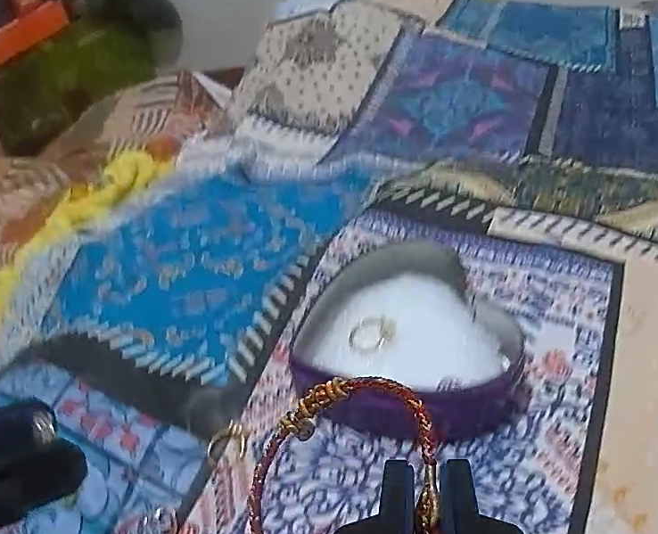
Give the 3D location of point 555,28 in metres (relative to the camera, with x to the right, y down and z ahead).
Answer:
(0.318, -0.365, 0.715)

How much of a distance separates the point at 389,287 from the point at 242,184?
28.2cm

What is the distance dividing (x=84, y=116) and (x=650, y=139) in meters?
1.22

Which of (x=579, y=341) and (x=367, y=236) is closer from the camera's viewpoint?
(x=579, y=341)

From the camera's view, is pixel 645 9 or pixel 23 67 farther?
pixel 23 67

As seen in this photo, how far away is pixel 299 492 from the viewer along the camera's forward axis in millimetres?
211

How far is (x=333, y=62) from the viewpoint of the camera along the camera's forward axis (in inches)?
25.74

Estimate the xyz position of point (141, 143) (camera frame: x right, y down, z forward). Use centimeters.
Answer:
(-38.2, -25.5, 105.3)

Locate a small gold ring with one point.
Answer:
(222,439)

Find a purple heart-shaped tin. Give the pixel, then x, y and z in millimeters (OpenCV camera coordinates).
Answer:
(485, 403), at (63, 55, 213)

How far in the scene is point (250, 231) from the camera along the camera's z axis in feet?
1.28

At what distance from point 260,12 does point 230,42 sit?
158 mm

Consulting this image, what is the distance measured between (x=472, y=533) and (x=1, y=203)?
1.08m

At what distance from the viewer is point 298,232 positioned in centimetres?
38.2

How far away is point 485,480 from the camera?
0.661 feet

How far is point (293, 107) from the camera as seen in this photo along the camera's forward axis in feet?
2.04

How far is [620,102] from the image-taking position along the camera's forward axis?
1.881ft

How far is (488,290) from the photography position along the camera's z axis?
29.2 cm

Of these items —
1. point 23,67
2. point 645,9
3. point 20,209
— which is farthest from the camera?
point 23,67
